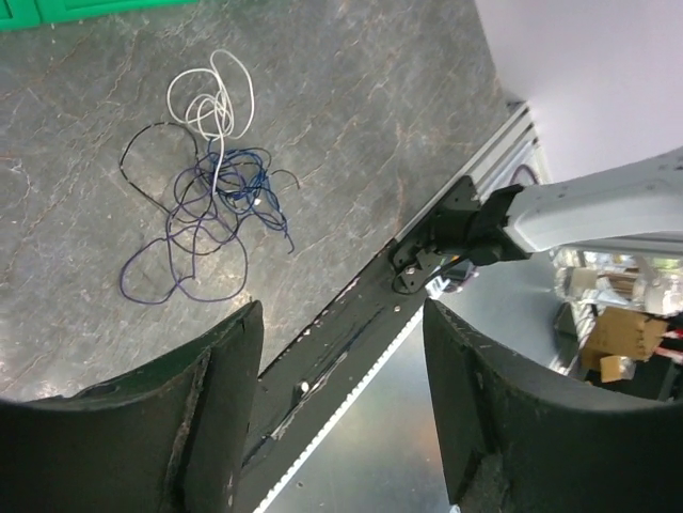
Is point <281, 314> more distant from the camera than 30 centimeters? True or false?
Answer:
true
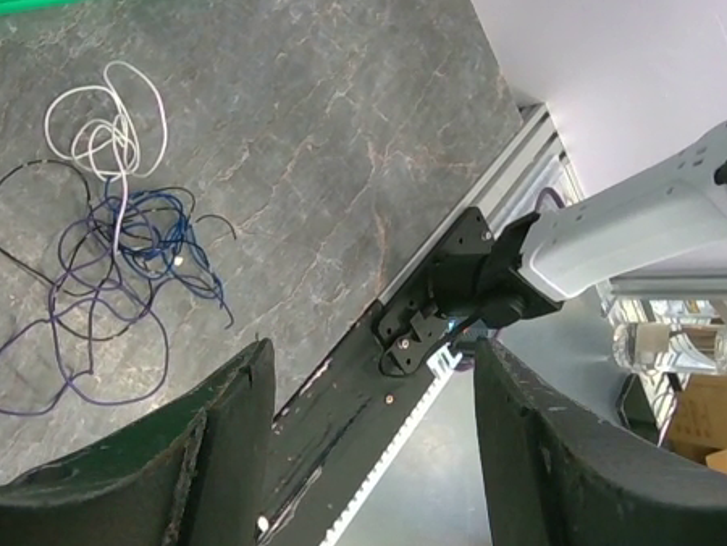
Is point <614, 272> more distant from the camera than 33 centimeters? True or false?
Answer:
true
